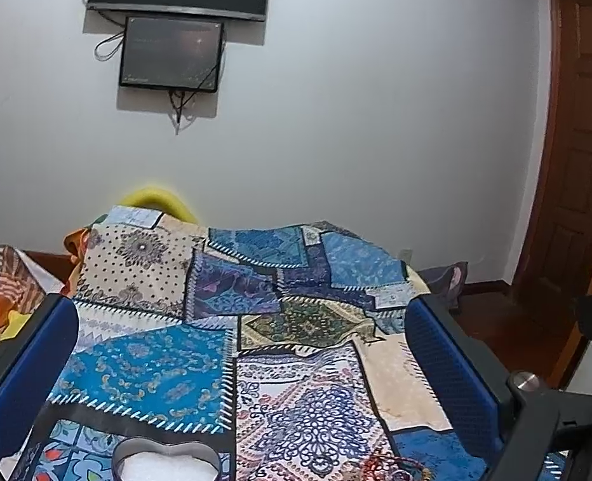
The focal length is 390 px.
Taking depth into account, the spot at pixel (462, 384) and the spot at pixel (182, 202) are 1.62 meters apart.
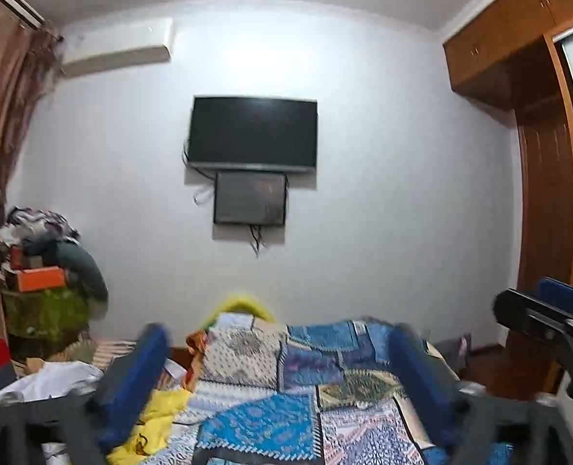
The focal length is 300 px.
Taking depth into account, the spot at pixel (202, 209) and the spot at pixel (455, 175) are 1.70 meters apart.
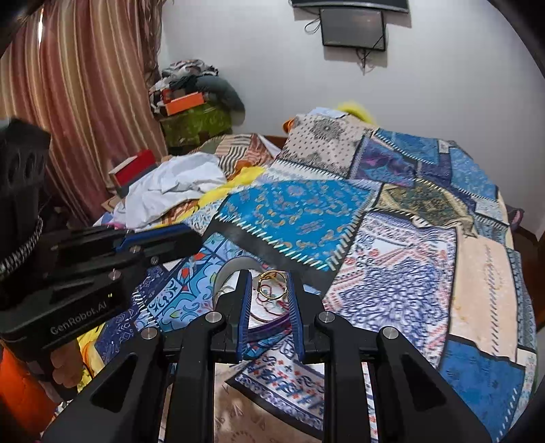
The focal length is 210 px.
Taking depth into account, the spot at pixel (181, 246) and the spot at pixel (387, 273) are 0.23 meters apart.
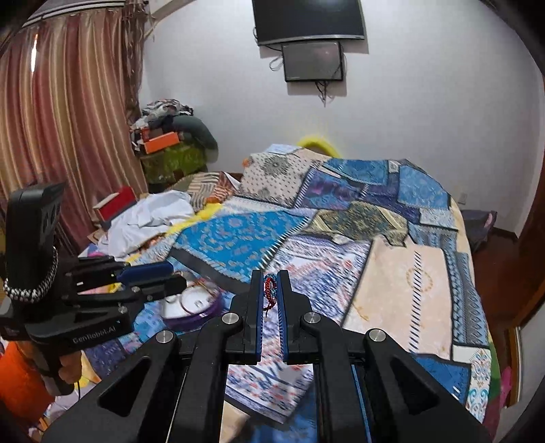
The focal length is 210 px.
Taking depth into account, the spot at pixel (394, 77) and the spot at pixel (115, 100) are 2.22 meters apart.
